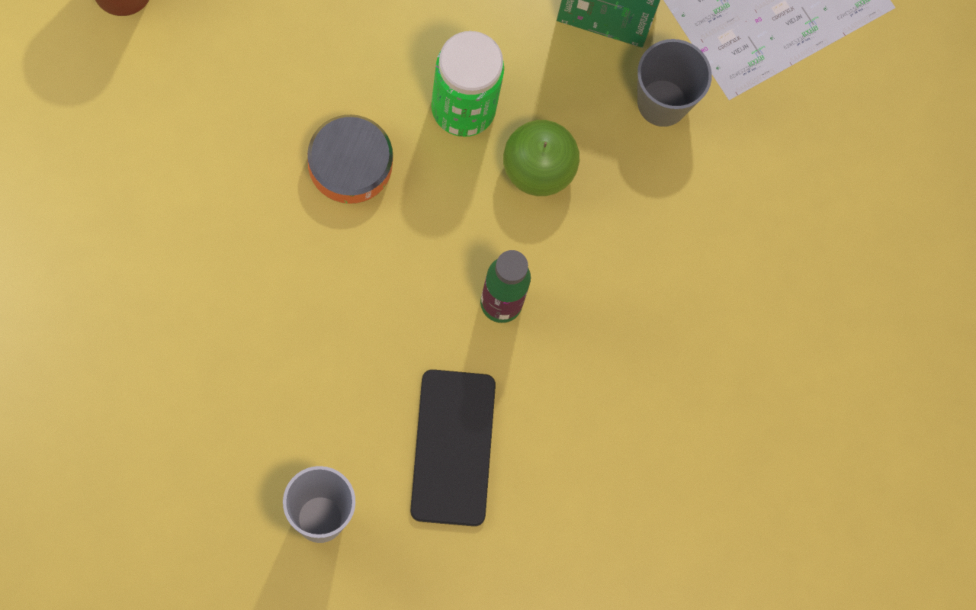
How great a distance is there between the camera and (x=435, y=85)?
2037 mm

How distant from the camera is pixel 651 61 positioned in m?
2.085

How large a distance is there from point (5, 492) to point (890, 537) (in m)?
0.858

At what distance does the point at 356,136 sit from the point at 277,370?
9.72 inches

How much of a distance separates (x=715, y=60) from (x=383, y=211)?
15.03 inches

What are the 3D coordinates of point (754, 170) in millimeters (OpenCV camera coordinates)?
(273, -138, 2120)

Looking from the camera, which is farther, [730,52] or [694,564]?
[730,52]

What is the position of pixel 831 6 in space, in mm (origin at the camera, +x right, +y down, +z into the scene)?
(360, -313, 2174)

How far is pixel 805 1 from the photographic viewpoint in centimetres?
217.3

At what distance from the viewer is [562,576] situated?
6.556 ft

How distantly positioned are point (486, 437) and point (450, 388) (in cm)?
6.0

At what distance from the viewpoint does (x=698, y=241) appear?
6.878 ft

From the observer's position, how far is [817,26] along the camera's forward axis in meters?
2.167

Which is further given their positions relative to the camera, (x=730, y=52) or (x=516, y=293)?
(x=730, y=52)

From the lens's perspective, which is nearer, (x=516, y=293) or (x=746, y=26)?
(x=516, y=293)

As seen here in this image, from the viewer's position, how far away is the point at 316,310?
2.050 meters

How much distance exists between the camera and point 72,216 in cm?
205.8
